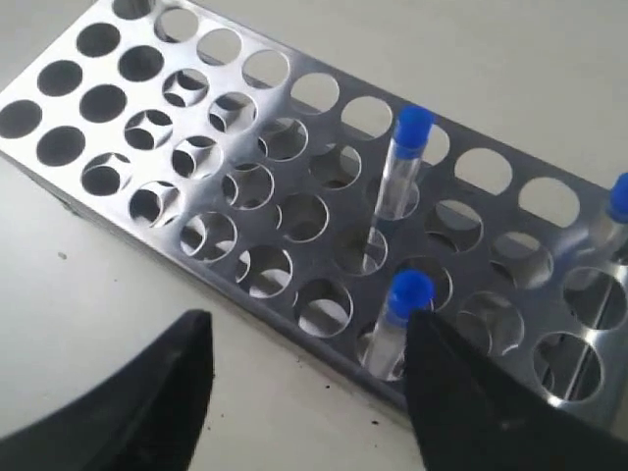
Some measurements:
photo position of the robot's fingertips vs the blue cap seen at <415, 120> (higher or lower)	lower
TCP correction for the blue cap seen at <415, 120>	right: 1.4 inches / up: 1.8 inches
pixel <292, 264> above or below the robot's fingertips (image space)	above
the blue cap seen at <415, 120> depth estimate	6.4 inches
